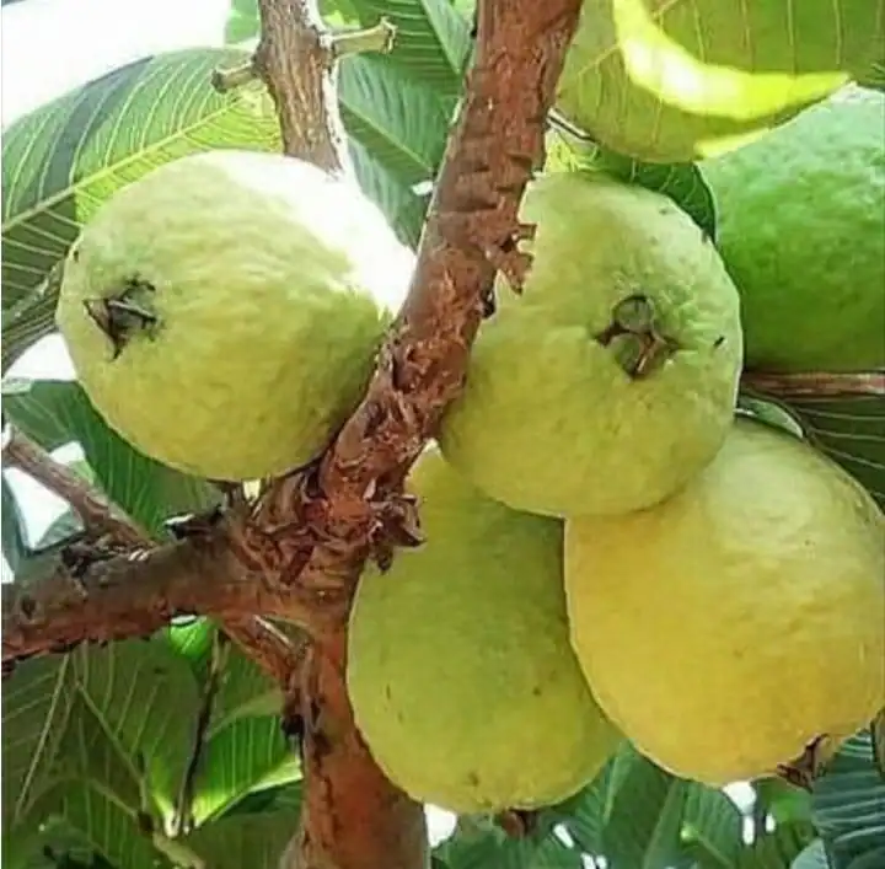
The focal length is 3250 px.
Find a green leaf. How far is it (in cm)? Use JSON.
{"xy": [143, 708], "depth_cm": 100.8}
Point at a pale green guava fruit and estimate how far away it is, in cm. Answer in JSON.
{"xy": [473, 658], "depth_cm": 76.6}
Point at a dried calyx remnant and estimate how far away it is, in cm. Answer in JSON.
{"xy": [637, 337], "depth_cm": 71.2}
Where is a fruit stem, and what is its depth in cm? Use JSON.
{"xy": [363, 39], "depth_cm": 82.8}
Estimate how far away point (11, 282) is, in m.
0.89
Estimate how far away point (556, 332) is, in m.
0.71
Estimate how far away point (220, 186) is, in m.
0.72
